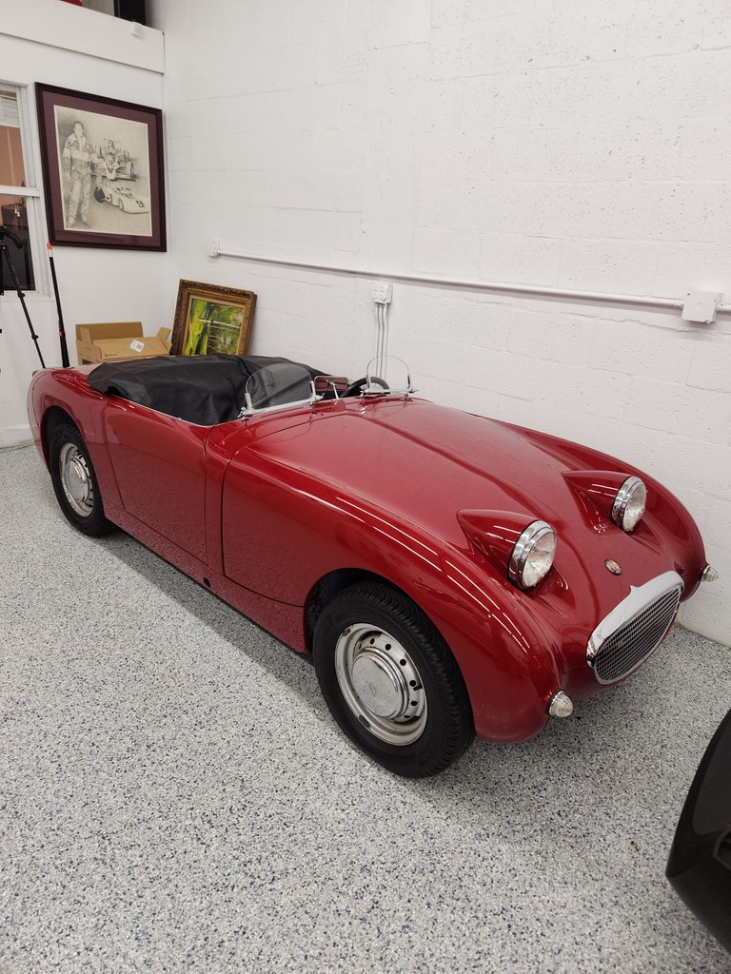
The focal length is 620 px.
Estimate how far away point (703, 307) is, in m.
2.27
